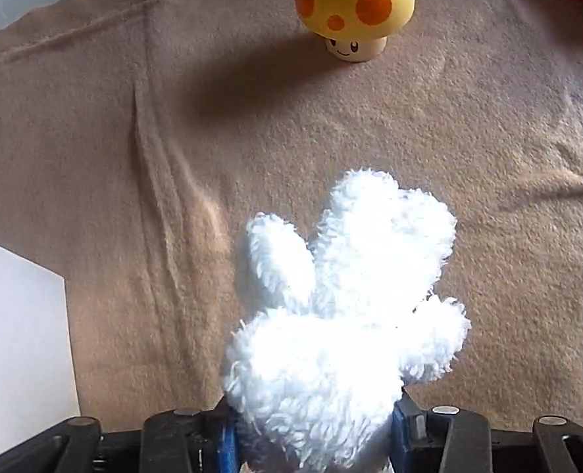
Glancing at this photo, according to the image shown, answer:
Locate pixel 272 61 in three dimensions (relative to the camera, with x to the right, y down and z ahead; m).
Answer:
(-0.013, -0.110, 0.293)

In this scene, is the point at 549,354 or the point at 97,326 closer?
the point at 549,354

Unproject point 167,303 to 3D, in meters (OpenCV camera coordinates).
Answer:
(-0.065, 0.034, 0.250)

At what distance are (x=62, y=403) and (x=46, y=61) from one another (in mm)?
256

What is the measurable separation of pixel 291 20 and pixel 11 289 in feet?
0.772

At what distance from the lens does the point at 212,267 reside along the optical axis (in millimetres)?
253

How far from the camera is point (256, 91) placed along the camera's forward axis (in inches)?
11.26

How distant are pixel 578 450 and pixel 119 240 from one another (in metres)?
0.248

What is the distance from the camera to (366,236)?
0.131 metres

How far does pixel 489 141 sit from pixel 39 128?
0.292 metres

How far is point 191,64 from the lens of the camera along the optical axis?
0.300m

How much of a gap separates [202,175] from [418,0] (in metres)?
0.187

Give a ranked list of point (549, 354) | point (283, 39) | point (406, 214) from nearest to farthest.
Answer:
point (406, 214)
point (549, 354)
point (283, 39)

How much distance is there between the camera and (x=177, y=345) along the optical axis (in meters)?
0.241

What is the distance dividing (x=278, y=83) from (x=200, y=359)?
166 millimetres

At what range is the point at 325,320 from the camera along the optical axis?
0.121 meters

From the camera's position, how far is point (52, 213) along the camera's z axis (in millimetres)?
279

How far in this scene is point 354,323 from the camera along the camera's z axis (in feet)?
0.396

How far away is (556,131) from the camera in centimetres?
25.4

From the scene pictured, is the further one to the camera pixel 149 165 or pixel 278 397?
pixel 149 165

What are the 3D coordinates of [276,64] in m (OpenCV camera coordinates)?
(-0.010, -0.107, 0.292)

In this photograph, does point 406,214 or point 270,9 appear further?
point 270,9

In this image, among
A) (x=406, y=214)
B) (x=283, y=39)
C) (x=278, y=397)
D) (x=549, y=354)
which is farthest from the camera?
(x=283, y=39)
